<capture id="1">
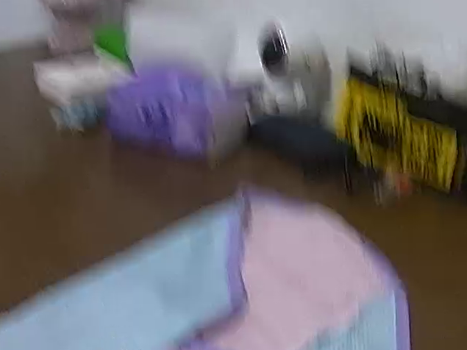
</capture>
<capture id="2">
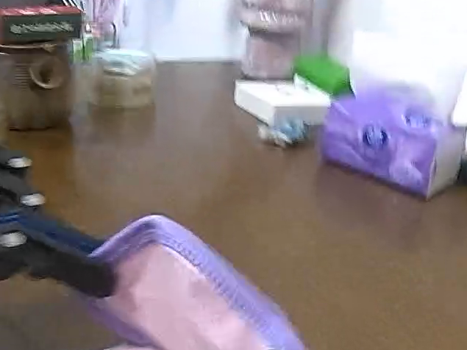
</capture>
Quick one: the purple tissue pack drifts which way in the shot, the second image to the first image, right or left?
Left
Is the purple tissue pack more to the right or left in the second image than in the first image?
Right
